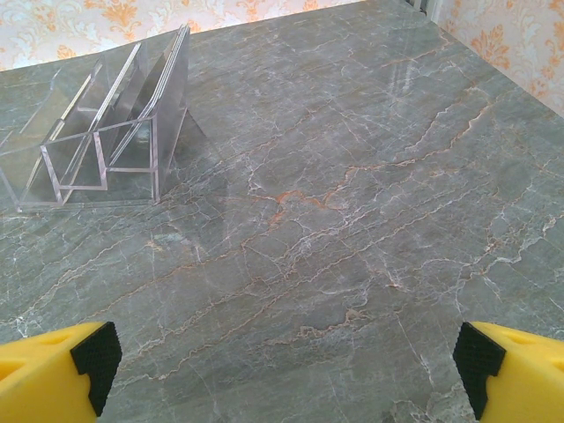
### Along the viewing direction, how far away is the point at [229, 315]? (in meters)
It's about 0.168 m away.

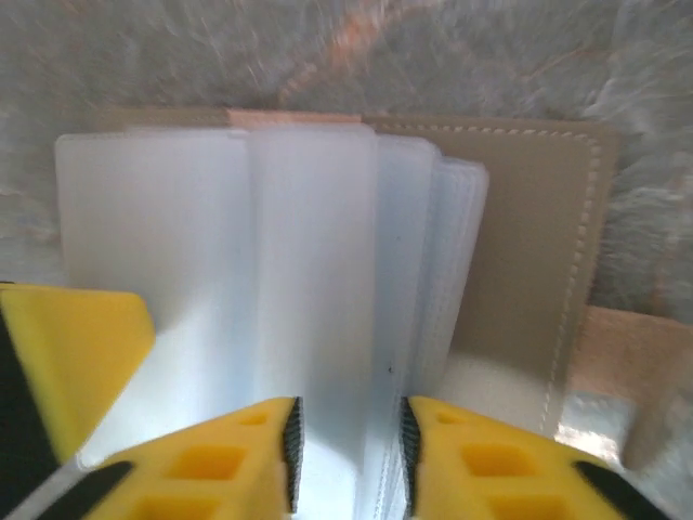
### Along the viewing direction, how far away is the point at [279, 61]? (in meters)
It's about 0.121 m away.

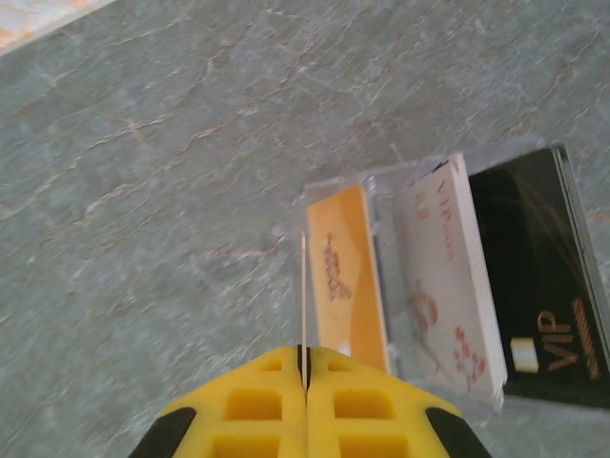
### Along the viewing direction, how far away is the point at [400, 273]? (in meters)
It's about 0.203 m away.

